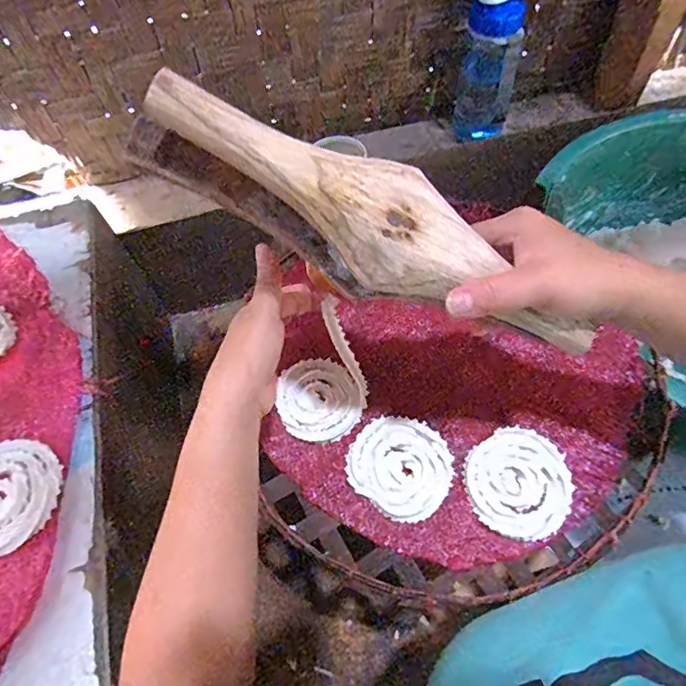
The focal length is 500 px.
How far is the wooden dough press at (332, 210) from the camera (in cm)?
28.6
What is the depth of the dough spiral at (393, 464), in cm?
40.6
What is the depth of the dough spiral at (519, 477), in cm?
39.4
